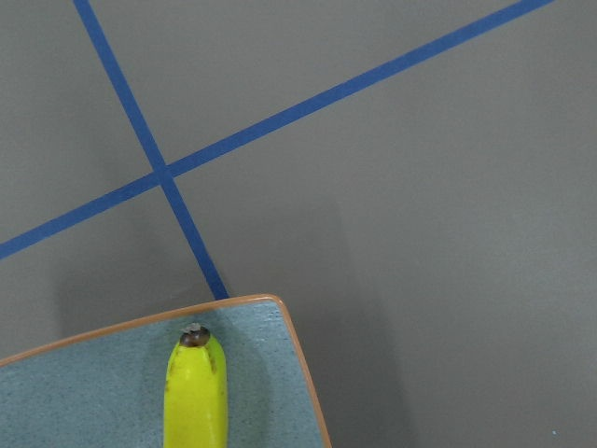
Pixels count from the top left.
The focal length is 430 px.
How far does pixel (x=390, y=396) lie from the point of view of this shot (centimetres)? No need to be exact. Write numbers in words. thirty-three centimetres
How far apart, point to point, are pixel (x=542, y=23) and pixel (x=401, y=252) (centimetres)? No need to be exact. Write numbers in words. twenty centimetres
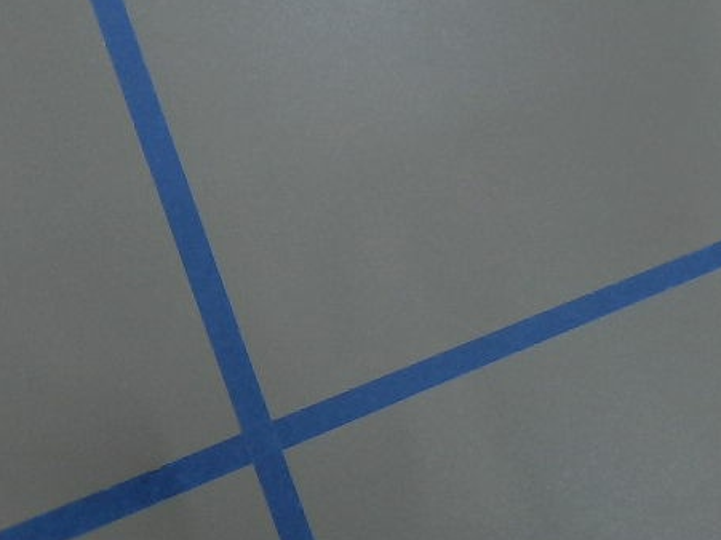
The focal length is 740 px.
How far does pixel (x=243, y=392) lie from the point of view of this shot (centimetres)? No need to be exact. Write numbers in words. twenty-four centimetres
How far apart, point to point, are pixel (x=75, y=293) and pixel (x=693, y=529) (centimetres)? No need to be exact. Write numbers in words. twenty-four centimetres
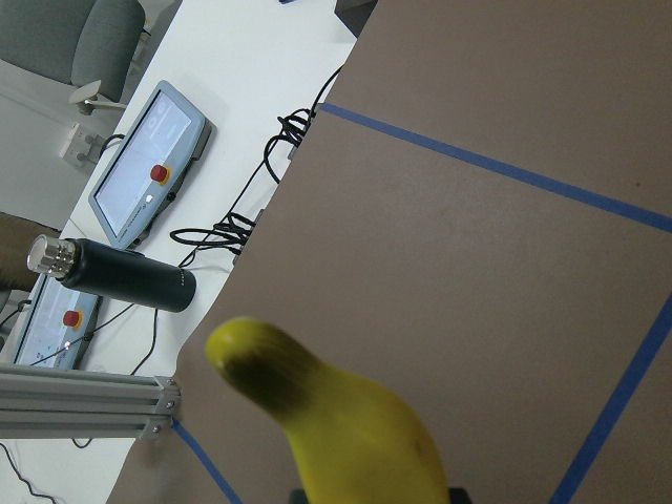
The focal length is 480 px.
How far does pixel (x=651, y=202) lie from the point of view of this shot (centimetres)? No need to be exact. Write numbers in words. thirty-four centimetres
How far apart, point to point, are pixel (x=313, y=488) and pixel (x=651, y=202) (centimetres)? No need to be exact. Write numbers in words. thirty-four centimetres
